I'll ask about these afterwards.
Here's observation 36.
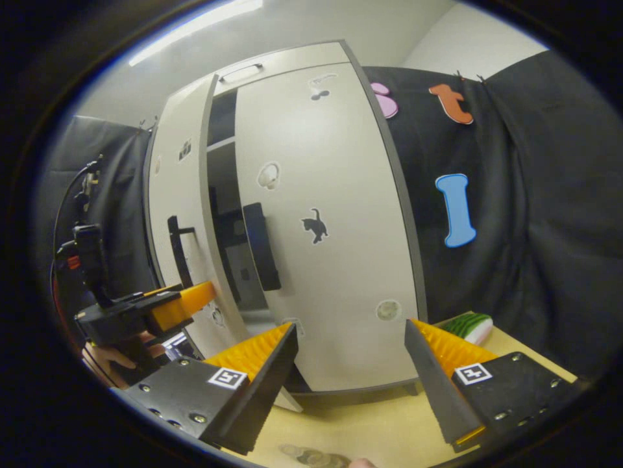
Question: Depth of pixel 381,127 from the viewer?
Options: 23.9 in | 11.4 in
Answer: 11.4 in

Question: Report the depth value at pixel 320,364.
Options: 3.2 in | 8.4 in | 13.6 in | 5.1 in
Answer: 13.6 in

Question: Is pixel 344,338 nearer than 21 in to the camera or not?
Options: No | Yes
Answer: Yes

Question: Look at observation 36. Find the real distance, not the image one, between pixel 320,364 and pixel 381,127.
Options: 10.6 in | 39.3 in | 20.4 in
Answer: 20.4 in

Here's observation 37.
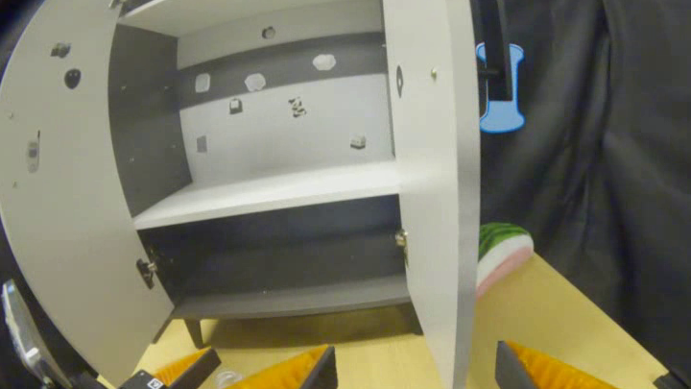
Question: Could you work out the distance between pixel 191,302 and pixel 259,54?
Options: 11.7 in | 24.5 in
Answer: 24.5 in

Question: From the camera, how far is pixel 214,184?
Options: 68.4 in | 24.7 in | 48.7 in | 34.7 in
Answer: 24.7 in

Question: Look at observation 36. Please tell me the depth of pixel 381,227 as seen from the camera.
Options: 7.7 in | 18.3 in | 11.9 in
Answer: 11.9 in

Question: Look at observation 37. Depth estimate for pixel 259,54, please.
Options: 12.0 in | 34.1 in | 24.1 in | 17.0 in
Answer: 24.1 in

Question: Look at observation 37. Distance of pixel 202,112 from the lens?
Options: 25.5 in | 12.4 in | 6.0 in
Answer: 25.5 in

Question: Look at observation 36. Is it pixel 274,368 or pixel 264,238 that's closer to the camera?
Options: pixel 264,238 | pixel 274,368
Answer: pixel 274,368

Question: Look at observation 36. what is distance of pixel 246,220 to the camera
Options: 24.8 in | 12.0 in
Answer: 12.0 in

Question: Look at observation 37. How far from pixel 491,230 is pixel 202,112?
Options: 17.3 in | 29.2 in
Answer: 29.2 in

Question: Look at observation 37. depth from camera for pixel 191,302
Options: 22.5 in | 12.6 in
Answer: 22.5 in

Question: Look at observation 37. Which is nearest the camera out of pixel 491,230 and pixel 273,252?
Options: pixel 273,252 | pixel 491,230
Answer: pixel 491,230

